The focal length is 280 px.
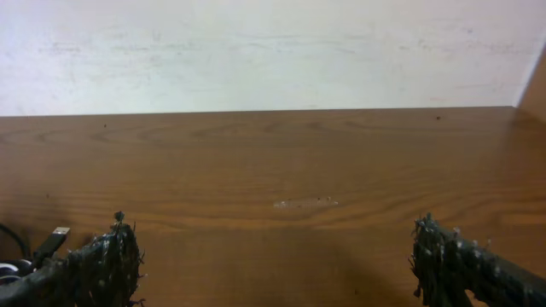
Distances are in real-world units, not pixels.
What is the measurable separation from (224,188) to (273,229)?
0.348ft

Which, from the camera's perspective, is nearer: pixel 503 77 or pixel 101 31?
pixel 101 31

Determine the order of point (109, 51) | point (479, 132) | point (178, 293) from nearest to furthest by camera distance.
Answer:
point (178, 293) → point (479, 132) → point (109, 51)

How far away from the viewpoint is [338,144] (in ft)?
1.570

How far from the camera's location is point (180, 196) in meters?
0.380

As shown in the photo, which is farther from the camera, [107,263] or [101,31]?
[101,31]

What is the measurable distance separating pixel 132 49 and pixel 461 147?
2.066ft

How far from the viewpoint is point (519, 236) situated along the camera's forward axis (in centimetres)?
29.6

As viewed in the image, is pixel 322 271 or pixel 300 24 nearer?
pixel 322 271

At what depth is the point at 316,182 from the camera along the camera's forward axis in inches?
15.41

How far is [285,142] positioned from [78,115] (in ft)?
1.626

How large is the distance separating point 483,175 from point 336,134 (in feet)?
0.748

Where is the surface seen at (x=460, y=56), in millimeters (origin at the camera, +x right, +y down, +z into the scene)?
(390, -197, 563)

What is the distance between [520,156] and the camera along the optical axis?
42.4 centimetres

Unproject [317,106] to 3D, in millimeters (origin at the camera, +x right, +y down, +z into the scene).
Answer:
(104, -102, 611)

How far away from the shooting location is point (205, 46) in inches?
21.46

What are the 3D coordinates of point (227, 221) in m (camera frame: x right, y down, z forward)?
(-0.052, 0.084, 0.336)

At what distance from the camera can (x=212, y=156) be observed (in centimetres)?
46.3

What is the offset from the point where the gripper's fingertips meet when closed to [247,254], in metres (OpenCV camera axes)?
(-0.024, 0.074, 0.198)

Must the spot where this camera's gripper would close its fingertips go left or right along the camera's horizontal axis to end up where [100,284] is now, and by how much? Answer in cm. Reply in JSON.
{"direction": "left", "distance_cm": 4.9}

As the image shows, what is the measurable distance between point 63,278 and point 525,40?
0.784m

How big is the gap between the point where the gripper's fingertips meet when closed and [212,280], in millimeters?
205

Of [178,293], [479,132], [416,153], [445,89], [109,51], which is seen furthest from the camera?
[445,89]

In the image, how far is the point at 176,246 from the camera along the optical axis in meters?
0.307

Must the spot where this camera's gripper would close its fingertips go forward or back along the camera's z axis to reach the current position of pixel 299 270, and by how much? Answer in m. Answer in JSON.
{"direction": "forward", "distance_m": 0.179}

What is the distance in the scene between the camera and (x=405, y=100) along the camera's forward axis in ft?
1.992

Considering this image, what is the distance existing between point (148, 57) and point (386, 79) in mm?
493
